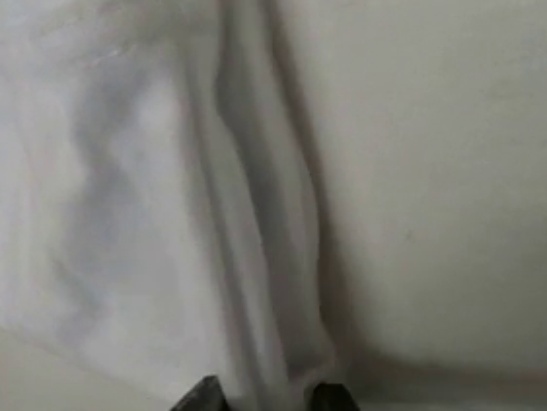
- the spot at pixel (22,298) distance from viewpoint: 218 mm
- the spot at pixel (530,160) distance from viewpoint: 95 mm
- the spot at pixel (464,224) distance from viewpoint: 107 mm
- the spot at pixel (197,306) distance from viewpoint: 140 mm
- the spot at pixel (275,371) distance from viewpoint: 133 mm
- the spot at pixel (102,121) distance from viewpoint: 142 mm
